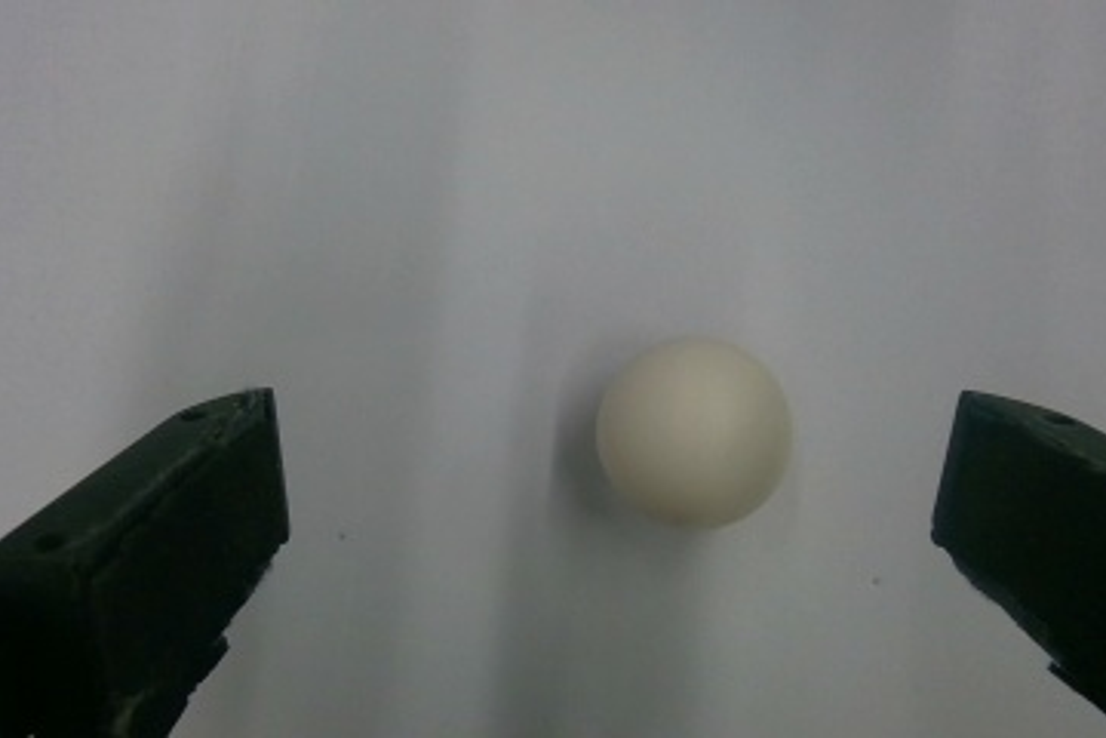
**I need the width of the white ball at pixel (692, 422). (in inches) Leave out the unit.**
1.5

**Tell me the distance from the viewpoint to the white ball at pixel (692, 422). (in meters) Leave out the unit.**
0.127

